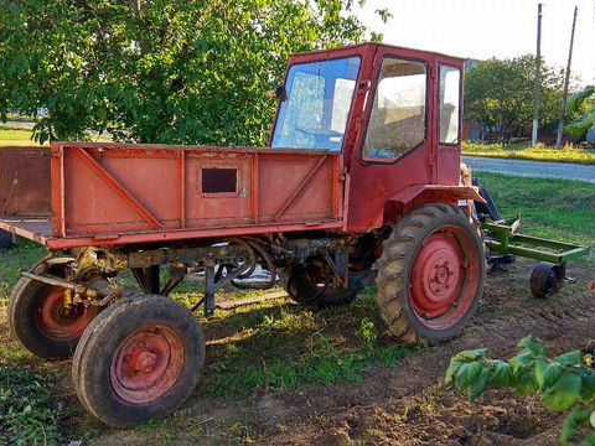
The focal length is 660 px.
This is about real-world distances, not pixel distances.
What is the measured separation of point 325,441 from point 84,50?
673 centimetres

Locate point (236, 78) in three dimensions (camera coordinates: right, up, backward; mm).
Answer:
(-833, 1967, -8980)

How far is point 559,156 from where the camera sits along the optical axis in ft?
85.7

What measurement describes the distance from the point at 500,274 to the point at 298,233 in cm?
386

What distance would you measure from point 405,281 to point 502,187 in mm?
11401

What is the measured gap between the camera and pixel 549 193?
14857mm

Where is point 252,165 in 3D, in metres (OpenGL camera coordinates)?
(-0.31, 0.39, -4.50)

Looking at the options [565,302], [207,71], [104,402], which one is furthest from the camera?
[207,71]

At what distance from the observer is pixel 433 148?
18.9 feet

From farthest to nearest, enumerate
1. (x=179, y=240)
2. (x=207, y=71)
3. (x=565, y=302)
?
(x=207, y=71) > (x=565, y=302) > (x=179, y=240)

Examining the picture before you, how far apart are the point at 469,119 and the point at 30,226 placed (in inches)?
1754

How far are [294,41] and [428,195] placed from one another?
172 inches

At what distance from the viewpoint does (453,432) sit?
3.94 metres

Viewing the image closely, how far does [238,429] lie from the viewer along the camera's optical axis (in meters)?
4.02

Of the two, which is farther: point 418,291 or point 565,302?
point 565,302

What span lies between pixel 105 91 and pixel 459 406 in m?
6.02

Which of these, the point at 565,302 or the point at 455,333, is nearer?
the point at 455,333

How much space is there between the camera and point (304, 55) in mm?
5967

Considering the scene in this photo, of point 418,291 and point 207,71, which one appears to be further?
point 207,71

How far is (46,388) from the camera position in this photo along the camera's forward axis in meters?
4.59

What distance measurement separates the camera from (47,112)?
8.87 m

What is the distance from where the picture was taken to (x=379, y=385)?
471 cm

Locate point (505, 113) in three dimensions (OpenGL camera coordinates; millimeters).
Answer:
(13771, 7279, -42994)
